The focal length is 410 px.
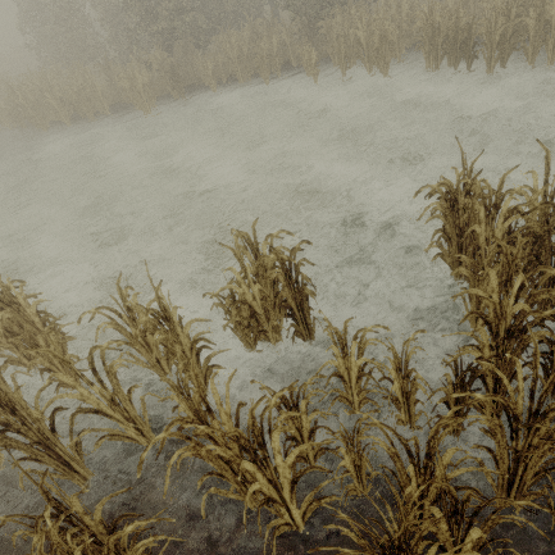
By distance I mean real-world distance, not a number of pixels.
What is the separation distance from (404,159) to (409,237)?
3173 mm

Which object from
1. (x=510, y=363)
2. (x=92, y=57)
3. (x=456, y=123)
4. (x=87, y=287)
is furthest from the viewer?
(x=92, y=57)

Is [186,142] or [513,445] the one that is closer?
[513,445]

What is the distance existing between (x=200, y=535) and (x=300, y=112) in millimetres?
12997

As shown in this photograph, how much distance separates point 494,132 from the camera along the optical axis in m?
9.59

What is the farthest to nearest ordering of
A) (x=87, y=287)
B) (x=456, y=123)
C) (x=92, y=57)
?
(x=92, y=57)
(x=456, y=123)
(x=87, y=287)

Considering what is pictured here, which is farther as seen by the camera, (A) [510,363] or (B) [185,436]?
(A) [510,363]

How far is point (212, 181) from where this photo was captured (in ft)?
37.9

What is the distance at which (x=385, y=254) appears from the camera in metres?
7.09

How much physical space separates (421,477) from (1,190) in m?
16.9

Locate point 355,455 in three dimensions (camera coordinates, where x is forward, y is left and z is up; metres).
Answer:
(3.52, -0.71, -1.62)

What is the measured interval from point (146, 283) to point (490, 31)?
11393 millimetres

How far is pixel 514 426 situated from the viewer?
2.80 metres

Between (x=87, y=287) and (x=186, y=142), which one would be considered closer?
(x=87, y=287)

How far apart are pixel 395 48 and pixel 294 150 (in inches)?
236

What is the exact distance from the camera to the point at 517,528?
333cm

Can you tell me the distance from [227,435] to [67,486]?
3.57 m

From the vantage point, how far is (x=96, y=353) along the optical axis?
6.98 meters

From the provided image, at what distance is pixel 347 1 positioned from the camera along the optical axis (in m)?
16.8

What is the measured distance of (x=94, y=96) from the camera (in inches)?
769

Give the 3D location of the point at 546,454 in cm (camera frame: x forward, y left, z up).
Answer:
(266, -191, -125)

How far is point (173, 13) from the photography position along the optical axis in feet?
62.2

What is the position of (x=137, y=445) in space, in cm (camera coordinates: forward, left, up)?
(520, 179, -219)
